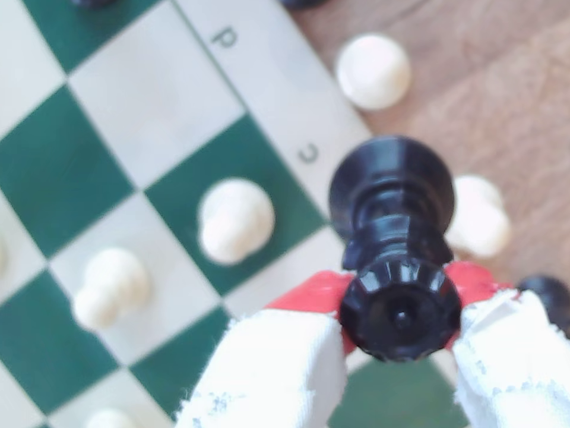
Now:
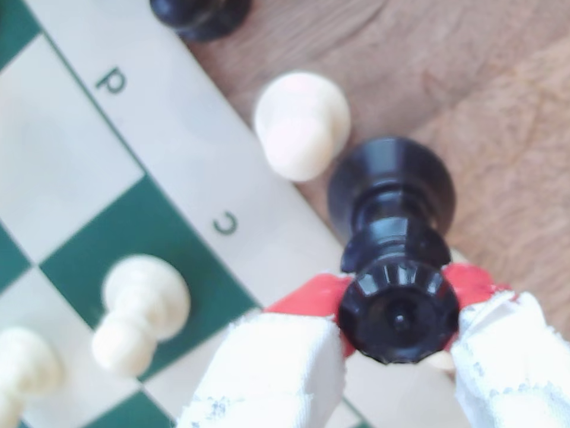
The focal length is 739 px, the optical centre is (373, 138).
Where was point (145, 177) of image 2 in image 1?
[246, 114]
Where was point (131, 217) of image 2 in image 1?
[230, 147]
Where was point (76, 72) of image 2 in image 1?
[195, 30]
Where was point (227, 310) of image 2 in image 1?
[304, 227]
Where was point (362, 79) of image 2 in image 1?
[419, 43]
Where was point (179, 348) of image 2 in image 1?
[261, 261]
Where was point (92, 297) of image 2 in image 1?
[188, 217]
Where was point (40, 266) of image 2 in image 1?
[144, 191]
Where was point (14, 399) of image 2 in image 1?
[116, 294]
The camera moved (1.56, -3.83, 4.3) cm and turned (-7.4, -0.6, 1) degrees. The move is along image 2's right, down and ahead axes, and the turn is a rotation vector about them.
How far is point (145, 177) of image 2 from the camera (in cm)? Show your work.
In image 1: (246, 114)
Lens distortion: too large to triangulate
Depth ≈ 14.5 cm
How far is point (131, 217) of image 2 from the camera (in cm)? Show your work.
In image 1: (230, 147)
Lens distortion: too large to triangulate
Depth ≈ 14.6 cm
